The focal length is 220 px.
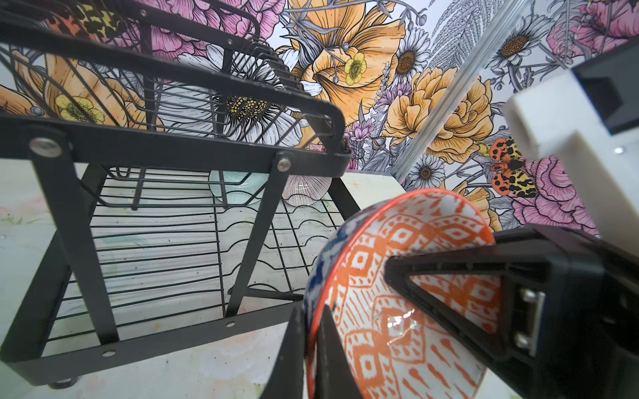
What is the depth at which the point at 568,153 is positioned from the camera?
0.096 m

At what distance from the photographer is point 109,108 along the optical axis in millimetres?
403

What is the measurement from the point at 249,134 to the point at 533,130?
0.508 meters

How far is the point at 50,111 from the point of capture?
0.377 m

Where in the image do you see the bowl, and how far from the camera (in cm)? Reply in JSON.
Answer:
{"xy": [415, 311], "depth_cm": 14.5}

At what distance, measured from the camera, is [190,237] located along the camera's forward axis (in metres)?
0.337

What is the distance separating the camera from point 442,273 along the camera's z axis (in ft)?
0.428

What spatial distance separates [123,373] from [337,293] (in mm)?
243

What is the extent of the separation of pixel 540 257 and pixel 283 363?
11.7 centimetres

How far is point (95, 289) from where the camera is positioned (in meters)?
0.138

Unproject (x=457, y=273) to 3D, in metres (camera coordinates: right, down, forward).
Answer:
(0.082, 0.043, 0.125)

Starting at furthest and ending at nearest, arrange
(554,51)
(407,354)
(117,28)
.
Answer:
(554,51) > (117,28) > (407,354)

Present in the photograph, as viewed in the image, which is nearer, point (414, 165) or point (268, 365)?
point (268, 365)

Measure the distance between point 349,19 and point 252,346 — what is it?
553 millimetres

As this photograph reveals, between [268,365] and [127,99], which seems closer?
[268,365]

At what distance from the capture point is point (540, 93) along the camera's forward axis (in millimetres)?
99

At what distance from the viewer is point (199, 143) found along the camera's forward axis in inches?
4.23

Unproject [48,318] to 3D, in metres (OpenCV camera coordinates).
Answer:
(-0.242, 0.109, 0.206)
